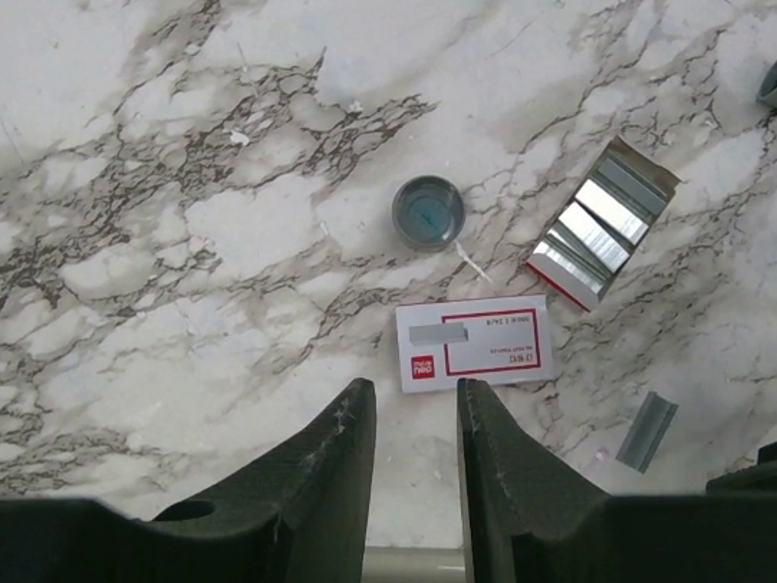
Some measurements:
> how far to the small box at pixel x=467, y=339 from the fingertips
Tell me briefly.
130 millimeters from the fingertips.
